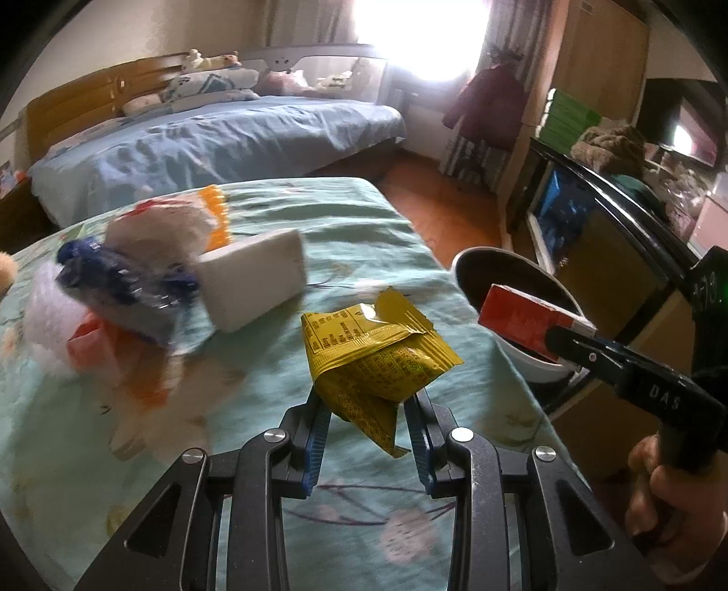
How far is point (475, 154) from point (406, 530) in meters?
2.526

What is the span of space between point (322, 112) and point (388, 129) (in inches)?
26.37

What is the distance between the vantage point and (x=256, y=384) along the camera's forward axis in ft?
0.554

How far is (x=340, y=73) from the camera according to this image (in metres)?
1.420

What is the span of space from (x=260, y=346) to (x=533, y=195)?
1.262 meters

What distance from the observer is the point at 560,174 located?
71.9cm

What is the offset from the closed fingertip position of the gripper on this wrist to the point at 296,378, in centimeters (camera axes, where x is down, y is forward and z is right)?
(0.9, 4.8, -4.8)

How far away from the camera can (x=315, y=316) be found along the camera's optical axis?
115 mm

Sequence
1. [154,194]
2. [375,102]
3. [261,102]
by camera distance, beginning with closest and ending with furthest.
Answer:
[154,194]
[261,102]
[375,102]

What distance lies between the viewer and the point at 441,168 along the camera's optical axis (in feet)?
7.151

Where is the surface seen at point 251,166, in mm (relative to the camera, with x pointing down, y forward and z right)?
(-360, 583, -290)

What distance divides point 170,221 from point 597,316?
595 mm

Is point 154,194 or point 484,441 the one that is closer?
point 484,441

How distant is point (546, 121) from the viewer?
1.009 m

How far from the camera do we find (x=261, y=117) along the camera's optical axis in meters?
0.595

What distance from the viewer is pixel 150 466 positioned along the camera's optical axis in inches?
4.38

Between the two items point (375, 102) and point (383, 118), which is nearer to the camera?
point (383, 118)

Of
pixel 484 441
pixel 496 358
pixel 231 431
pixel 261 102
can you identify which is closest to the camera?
pixel 484 441

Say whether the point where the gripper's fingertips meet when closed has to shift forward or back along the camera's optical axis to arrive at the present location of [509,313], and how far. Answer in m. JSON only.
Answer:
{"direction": "forward", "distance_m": 0.054}

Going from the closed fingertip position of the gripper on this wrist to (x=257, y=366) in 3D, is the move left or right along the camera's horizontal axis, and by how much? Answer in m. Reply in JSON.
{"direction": "left", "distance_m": 0.075}

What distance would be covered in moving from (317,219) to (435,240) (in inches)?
42.95

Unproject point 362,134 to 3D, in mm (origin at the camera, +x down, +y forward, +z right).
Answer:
(-808, 1092, -29)

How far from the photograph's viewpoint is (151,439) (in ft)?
0.403

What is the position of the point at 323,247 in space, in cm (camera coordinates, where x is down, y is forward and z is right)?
(-6.7, 28.2, -4.7)

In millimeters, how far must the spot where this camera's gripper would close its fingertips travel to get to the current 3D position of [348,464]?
56

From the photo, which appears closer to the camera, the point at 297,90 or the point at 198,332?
the point at 198,332

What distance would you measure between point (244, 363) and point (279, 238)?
0.096 m
